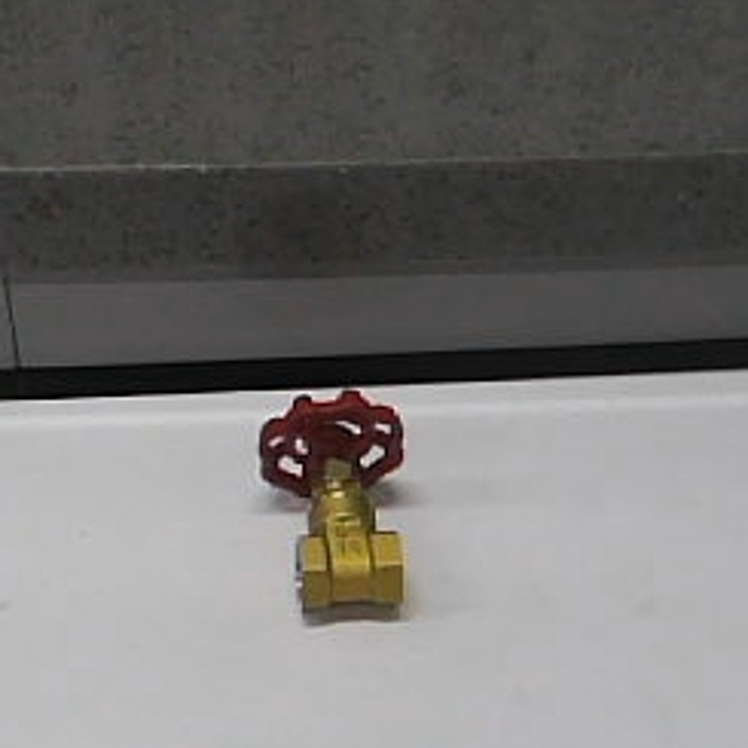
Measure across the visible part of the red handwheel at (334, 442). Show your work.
Physical span ≈ 4.9 cm
Endpoints: (261, 452), (400, 434)
Apparent span = √((400 − 261)² + (452 − 434)²) = 140 px
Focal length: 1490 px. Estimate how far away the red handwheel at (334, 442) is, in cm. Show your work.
Depth = focal length × physical span ÷ apparent span = 1490 × 4.9 ÷ 140 = 52.2 cm
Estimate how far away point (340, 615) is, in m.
0.497
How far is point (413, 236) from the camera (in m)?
0.544
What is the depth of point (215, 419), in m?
0.578
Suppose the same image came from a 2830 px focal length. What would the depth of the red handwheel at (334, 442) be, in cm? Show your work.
Depth = focal length × physical span ÷ apparent span = 2830 × 4.9 ÷ 140 = 99.1 cm
